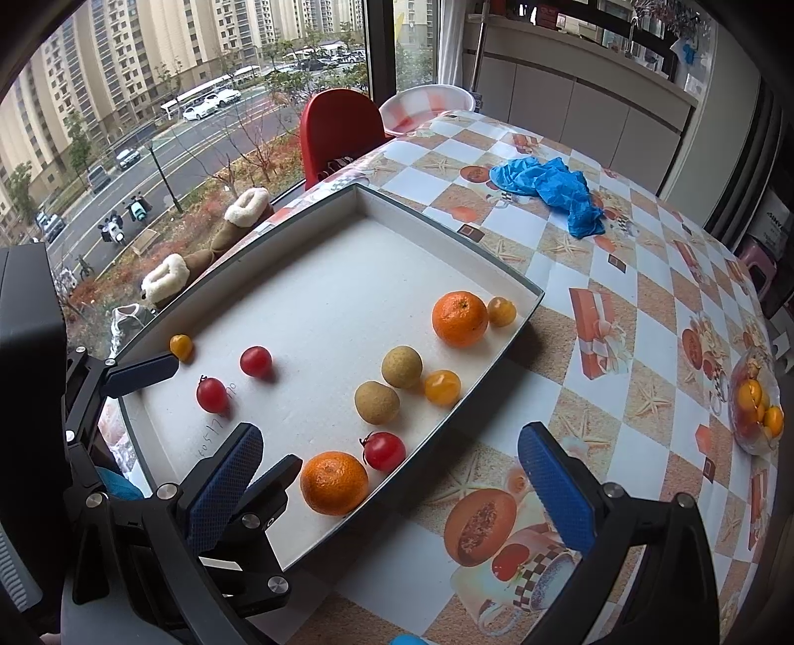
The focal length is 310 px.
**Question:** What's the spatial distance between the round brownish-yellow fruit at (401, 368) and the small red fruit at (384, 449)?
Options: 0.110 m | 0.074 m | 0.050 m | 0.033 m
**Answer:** 0.050 m

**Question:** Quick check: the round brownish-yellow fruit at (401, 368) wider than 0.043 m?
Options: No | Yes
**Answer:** No

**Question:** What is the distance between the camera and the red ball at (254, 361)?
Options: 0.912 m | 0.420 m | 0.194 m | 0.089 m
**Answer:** 0.194 m

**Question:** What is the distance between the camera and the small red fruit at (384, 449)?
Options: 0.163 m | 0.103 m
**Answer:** 0.163 m

